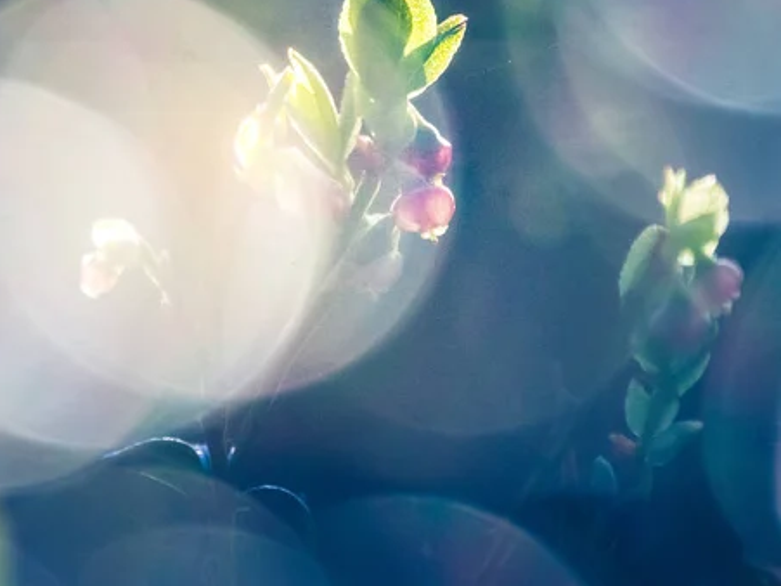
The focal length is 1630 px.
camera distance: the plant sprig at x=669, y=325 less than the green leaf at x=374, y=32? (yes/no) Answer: no
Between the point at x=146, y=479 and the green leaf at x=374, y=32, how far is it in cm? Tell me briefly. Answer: Around 6.7 cm.
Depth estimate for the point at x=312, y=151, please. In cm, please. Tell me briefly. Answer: Roughly 21.9 cm from the viewpoint.
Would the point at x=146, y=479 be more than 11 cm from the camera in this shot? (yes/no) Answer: yes
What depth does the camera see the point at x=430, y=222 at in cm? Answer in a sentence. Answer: Its depth is about 21.6 cm.
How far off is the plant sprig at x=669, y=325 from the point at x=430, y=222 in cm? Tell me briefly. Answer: Somewhere around 6.3 cm.
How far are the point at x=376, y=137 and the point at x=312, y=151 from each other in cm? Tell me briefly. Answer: Roughly 0.9 cm in a straight line.
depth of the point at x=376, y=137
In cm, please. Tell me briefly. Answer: Roughly 21.8 cm from the viewpoint.
